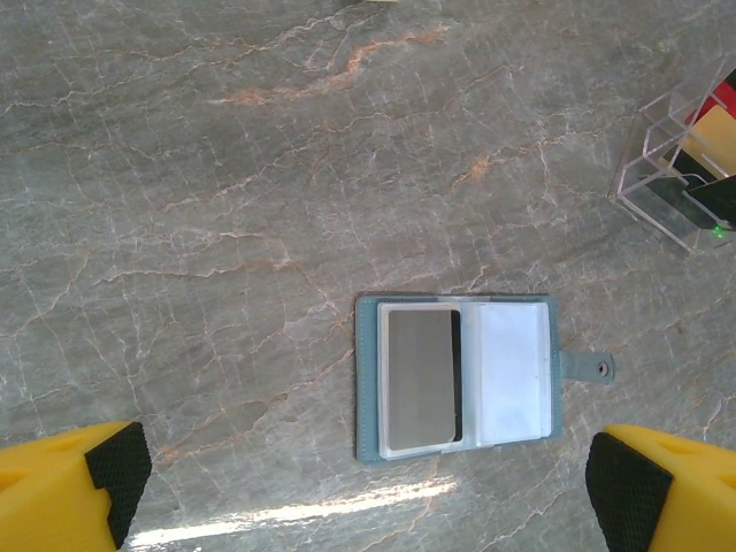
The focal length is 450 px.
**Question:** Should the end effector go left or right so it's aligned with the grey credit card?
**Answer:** Right

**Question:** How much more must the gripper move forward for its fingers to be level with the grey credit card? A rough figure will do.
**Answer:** 0.15 m

